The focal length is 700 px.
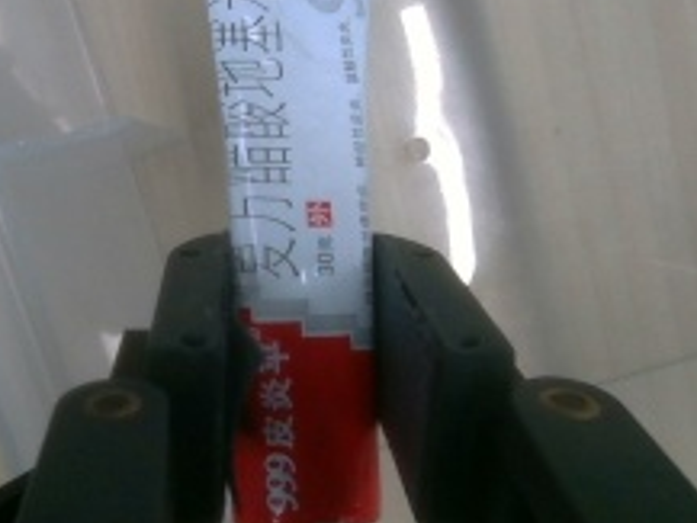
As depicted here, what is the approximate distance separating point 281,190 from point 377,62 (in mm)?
99

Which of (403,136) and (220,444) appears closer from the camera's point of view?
(220,444)

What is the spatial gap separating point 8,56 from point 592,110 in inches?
5.63

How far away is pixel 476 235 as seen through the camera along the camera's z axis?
7.19 inches

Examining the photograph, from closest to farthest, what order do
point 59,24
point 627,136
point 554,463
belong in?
point 554,463, point 59,24, point 627,136

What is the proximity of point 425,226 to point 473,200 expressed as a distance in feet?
0.044

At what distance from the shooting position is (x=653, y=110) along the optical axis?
18.3 cm

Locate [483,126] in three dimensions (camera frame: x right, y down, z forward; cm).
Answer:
(3.2, -3.3, 17.8)

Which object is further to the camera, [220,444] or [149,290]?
[149,290]

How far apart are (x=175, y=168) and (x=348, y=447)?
0.339 ft

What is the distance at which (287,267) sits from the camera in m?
0.082

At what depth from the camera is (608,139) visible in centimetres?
18.3

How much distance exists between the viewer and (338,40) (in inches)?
3.19

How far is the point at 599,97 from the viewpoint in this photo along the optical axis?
180 millimetres

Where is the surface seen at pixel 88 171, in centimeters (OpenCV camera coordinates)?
(-6.5, -2.2, 16.5)

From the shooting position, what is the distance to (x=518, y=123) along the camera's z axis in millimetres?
179

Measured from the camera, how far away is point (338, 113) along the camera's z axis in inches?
3.21
